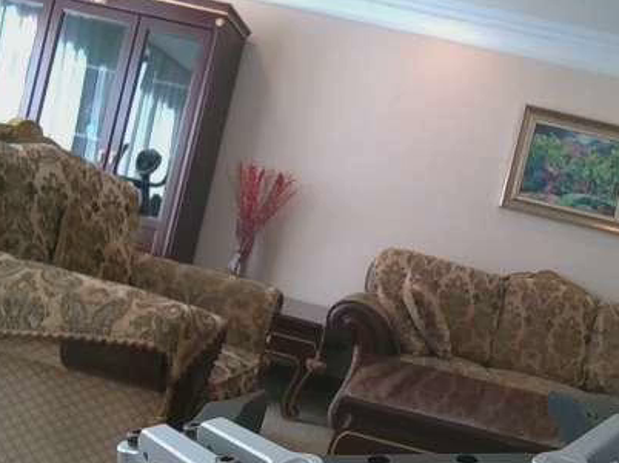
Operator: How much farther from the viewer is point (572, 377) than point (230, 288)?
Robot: The depth gap between point (230, 288) and the farther point (572, 377) is 0.77 m.
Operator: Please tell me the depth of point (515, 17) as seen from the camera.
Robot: Point (515, 17) appears at a camera distance of 3.65 m.
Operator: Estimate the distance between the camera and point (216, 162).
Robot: By my estimate, point (216, 162) is 3.94 m from the camera.
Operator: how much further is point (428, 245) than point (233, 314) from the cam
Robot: Compared with point (233, 314), point (428, 245) is farther from the lens by 1.36 m.
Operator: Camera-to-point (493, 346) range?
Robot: Point (493, 346) is at a depth of 3.27 m.
